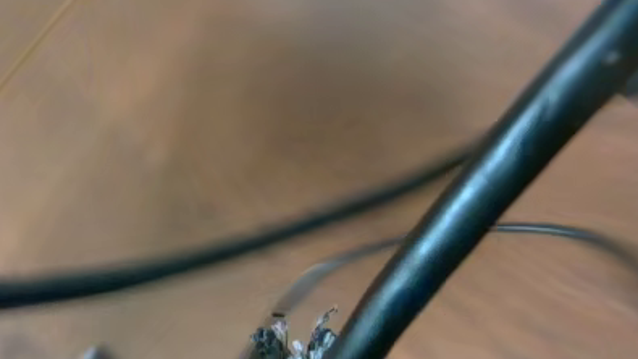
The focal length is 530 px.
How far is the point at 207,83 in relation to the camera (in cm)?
49.8

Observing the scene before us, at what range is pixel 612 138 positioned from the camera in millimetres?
281

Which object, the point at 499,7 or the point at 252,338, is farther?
the point at 499,7

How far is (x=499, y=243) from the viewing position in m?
0.282

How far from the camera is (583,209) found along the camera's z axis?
10.63 inches

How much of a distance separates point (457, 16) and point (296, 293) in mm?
223

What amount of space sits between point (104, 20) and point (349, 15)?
427mm

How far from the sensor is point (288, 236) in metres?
0.355

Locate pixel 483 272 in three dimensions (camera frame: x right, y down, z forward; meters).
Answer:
(0.085, 0.049, 0.278)

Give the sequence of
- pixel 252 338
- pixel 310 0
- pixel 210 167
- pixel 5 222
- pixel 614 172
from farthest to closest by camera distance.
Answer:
pixel 5 222
pixel 310 0
pixel 210 167
pixel 252 338
pixel 614 172

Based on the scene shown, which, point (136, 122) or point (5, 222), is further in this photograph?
point (5, 222)

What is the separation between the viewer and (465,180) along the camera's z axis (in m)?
0.060

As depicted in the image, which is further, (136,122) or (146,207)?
(136,122)

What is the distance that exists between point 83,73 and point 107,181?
22.9 cm

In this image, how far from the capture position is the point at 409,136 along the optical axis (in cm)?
34.8

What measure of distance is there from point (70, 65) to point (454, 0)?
0.532 meters

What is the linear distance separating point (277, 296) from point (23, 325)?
0.277 metres

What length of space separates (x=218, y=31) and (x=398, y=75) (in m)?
0.236

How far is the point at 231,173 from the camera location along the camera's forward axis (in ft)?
1.364

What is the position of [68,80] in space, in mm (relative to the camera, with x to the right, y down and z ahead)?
(-330, -131, 671)

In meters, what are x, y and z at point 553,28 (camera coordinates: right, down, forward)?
(0.144, -0.093, 0.334)

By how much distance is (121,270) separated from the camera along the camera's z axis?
423mm

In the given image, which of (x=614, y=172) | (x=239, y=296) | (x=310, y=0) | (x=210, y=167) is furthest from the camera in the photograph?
(x=310, y=0)
